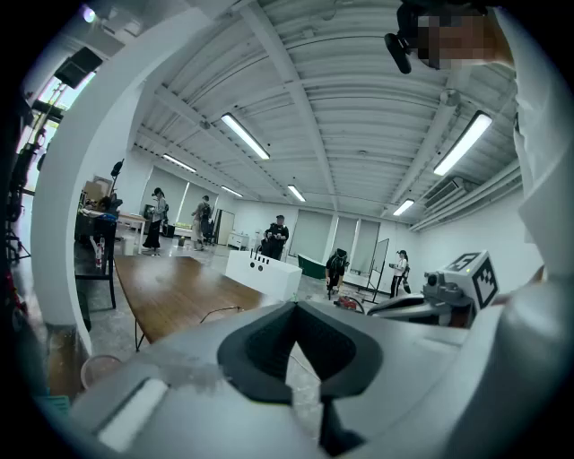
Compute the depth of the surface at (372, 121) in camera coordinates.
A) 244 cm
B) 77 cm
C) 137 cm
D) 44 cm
C) 137 cm
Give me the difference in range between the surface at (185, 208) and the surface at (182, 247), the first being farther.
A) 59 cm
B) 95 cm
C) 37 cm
B) 95 cm
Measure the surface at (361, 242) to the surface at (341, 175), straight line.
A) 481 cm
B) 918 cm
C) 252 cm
C) 252 cm
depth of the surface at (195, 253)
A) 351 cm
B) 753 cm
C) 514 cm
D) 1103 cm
A) 351 cm
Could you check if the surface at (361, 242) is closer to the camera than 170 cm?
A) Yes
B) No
B) No
